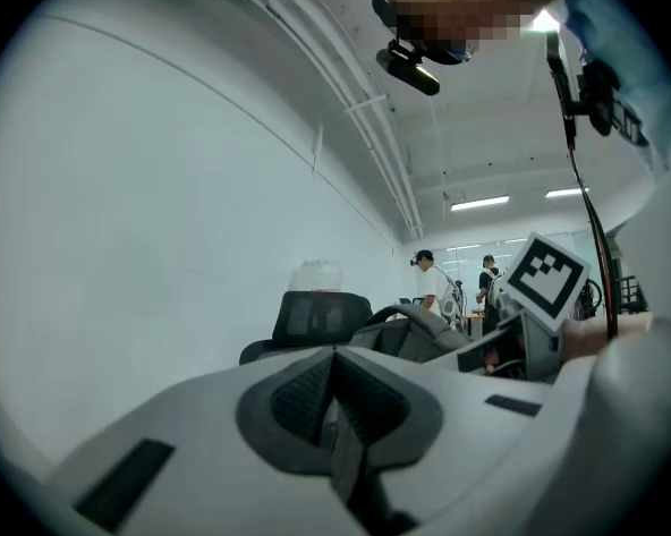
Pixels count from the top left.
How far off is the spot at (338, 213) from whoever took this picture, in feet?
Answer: roughly 4.8 feet
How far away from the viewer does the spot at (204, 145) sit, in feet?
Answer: roughly 1.7 feet
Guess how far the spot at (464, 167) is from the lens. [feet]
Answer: roughly 8.5 feet
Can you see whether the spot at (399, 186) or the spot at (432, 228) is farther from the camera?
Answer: the spot at (432, 228)
